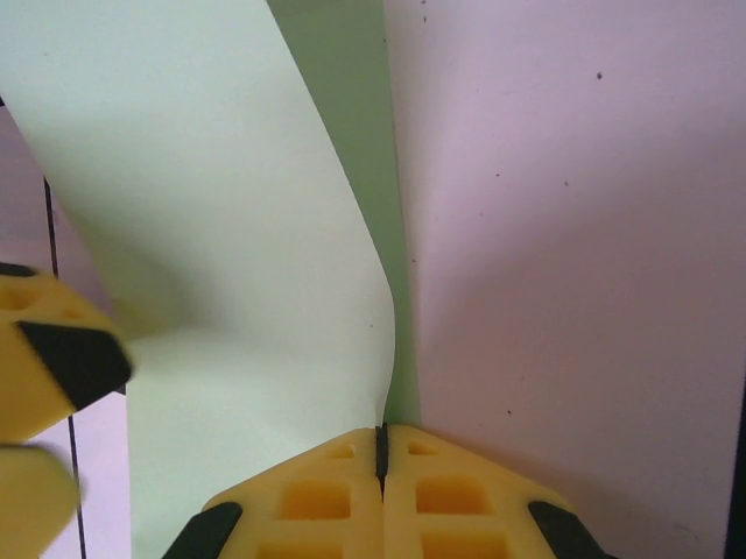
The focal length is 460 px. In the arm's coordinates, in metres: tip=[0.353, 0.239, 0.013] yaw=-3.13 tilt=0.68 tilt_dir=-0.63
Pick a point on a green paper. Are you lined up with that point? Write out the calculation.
Green paper: at (335, 37)
Going straight down, the gripper lands at: (390, 448)
Offset right in the picture ≈ -0.008 m
Offset up in the picture ≈ 0.083 m
Picture right, in the arm's axes = (cos(yaw), sin(yaw)) = (cos(-3.13), sin(-3.13)) = (-1.000, -0.012)
Picture up, in the arm's axes = (-sin(yaw), cos(yaw)) = (0.012, -1.000)
Move = offset right × picture right + offset up × picture up = -0.008 × (-1.000, -0.012) + 0.083 × (0.012, -1.000) = (0.009, -0.083) m
Goal = tip + move = (0.353, 0.239) + (0.009, -0.083) = (0.362, 0.156) m
Length of the move = √(0.009² + (-0.083)²) = 0.083 m
Lined up (within 0.02 m)? 0.083 ≥ 0.02, so no
